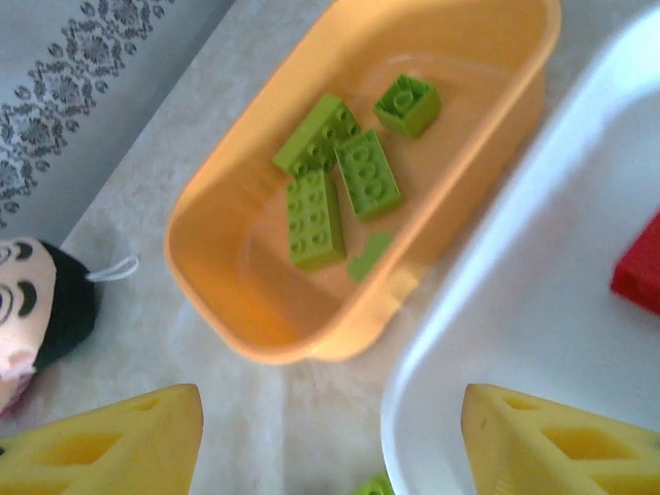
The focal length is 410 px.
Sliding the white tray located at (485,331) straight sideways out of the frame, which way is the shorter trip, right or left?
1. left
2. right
2
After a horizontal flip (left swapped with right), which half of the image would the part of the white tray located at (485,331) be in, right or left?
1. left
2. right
1
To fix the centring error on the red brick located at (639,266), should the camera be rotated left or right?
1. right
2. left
1
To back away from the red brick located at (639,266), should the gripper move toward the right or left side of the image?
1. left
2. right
1
